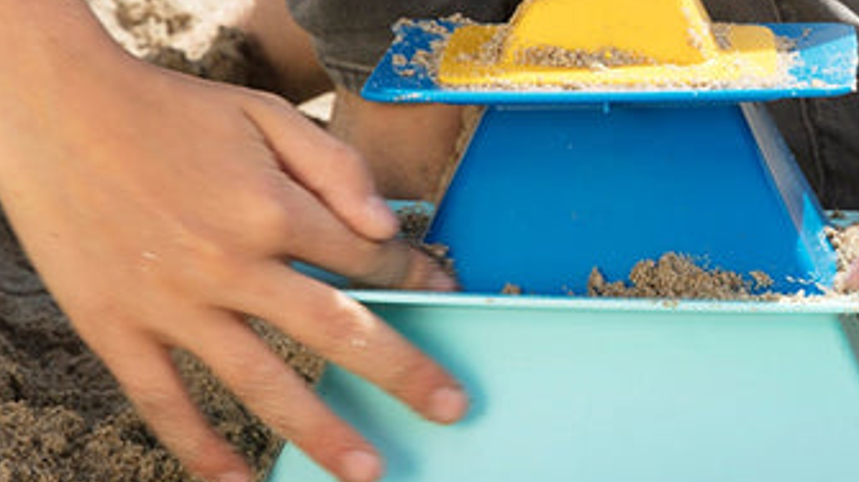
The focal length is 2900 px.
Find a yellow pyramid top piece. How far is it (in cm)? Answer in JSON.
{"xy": [611, 16], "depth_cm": 92.1}
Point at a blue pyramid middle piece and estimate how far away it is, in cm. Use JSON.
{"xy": [629, 196], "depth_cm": 91.8}
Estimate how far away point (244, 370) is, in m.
0.883
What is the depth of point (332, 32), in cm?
110.4
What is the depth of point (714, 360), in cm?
90.2
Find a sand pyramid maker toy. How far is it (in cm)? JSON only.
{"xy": [624, 375], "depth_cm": 90.5}
